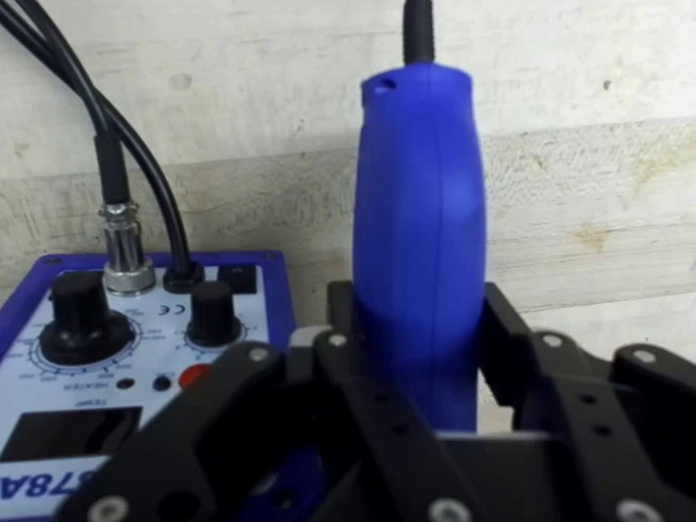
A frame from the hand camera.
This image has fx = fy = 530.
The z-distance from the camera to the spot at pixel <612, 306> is 28.5cm.
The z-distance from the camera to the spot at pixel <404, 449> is 8.4cm.
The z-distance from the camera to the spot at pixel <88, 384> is 14.6cm.
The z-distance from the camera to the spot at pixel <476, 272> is 14.2cm.
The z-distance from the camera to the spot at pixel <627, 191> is 25.5cm.
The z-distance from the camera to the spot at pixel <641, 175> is 25.3cm.
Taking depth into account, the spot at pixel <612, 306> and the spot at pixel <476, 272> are 17.7cm apart.
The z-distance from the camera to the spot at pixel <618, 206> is 25.8cm.
